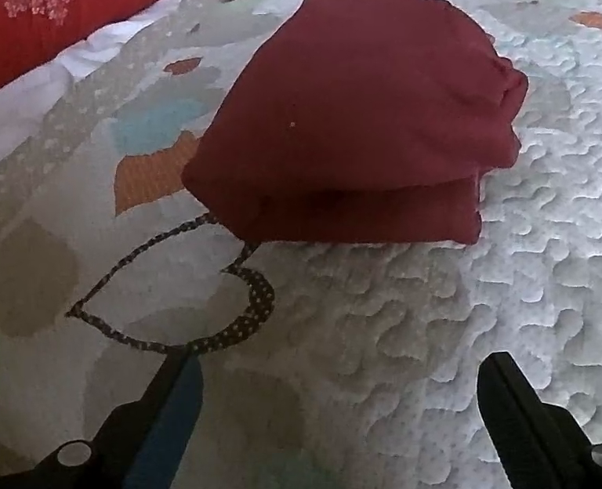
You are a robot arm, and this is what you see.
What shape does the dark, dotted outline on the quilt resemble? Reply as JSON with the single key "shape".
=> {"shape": "heart"}
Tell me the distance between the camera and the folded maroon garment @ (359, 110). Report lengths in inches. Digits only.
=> 8.8
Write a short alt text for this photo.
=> Folded maroon fabric on a quilted bedspread in front of a gripper.
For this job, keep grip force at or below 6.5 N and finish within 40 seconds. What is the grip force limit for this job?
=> 6.5 N
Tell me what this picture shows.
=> A folded maroon cloth item lies on a light, patterned quilt, with two dark gripper fingers reaching in from the bottom of the view.
